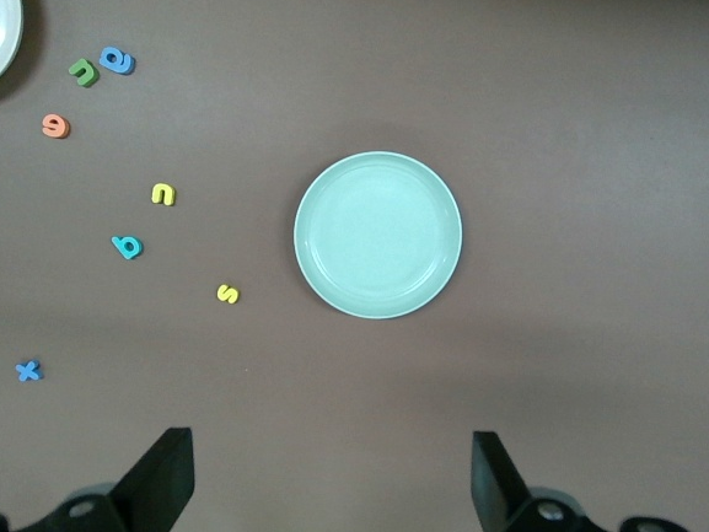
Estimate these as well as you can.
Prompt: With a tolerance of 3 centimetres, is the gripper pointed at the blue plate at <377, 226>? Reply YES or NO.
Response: NO

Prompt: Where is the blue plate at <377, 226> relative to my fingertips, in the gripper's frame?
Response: right 2.7 centimetres / up 6.2 centimetres / forward 42.5 centimetres

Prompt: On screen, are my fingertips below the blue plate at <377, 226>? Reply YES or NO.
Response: YES

